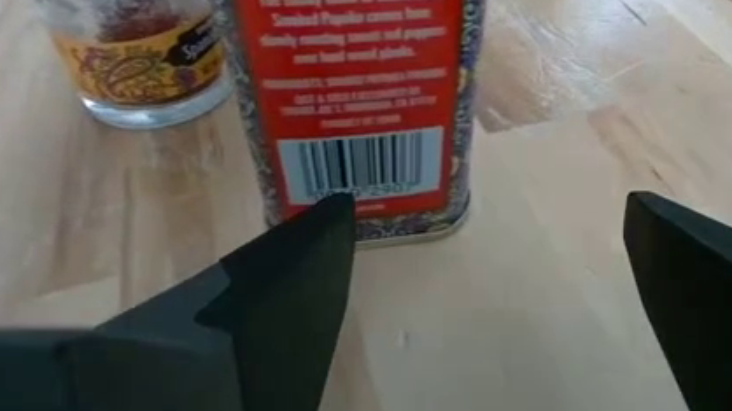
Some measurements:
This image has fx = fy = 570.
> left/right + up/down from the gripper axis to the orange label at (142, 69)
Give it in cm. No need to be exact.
8 to the left, 2 up
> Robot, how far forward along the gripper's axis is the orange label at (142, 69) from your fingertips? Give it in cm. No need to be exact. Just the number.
4
